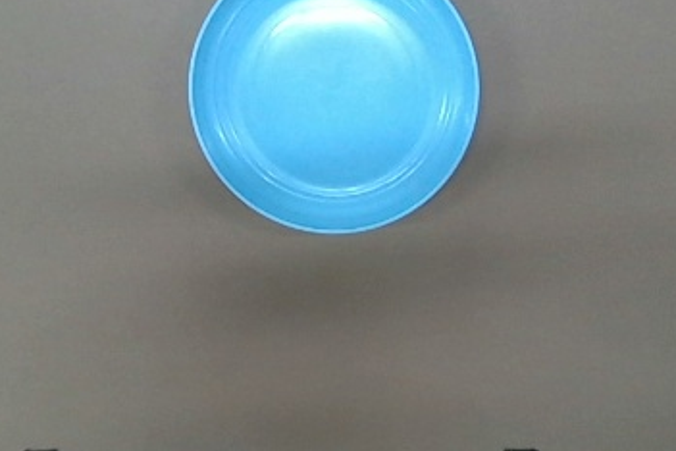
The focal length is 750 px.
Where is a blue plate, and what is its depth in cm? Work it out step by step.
Position in the image: (336, 70)
Endpoints: (189, 88), (478, 88)
Size in pixels = 478 - 189 = 289 px
Real size ~ 19.7 cm
Depth = focal length * real size / size in pixels = 750 * 19.7 / 289 = 51.1 cm
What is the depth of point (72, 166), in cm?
54.6
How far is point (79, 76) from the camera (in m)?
0.53
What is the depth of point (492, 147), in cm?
53.8
